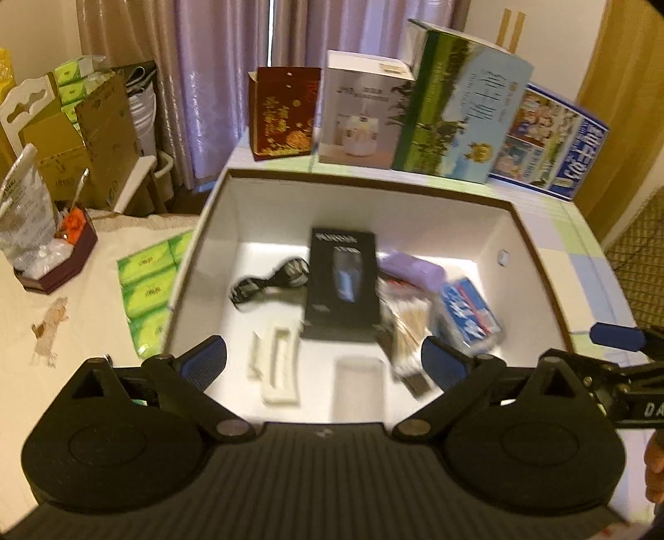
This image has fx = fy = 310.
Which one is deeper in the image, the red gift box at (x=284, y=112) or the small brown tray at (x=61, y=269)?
the small brown tray
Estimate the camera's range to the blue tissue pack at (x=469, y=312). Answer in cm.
30.0 centimetres
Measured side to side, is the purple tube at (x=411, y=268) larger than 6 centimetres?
no
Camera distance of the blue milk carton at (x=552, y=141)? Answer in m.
0.475 metres
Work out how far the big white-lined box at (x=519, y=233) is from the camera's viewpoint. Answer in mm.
308 millimetres
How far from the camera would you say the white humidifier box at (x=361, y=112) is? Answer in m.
0.450 metres
